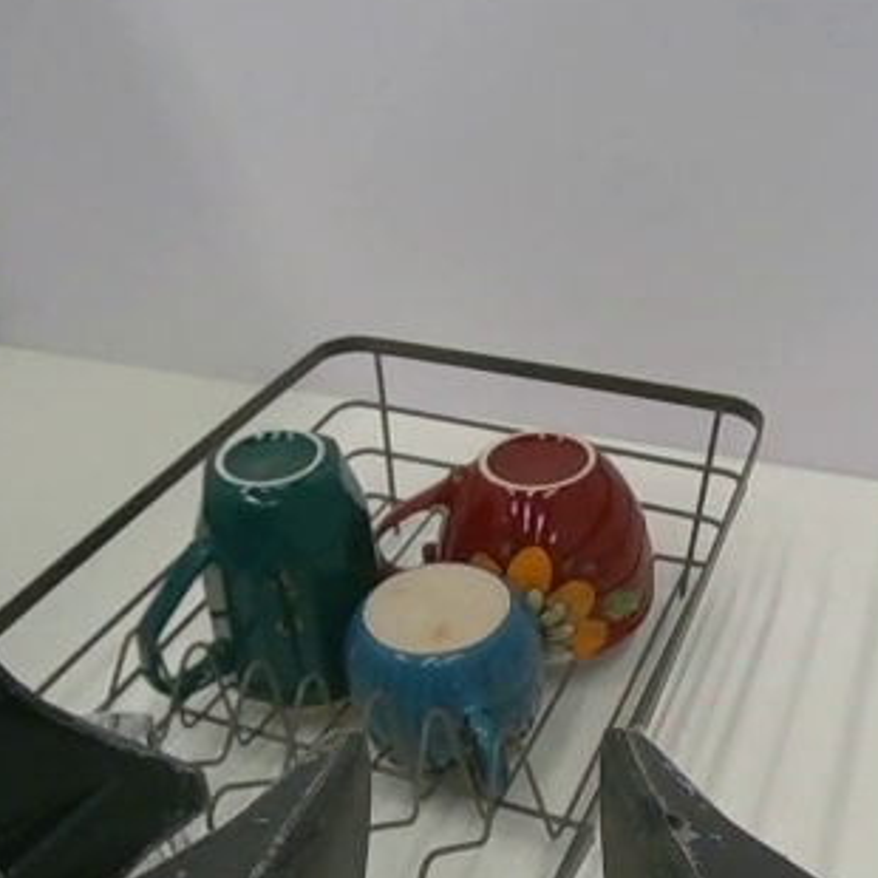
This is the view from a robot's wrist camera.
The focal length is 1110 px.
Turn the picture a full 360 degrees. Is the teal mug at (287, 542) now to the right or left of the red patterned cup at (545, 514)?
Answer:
left
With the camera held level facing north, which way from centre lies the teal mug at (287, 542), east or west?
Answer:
west
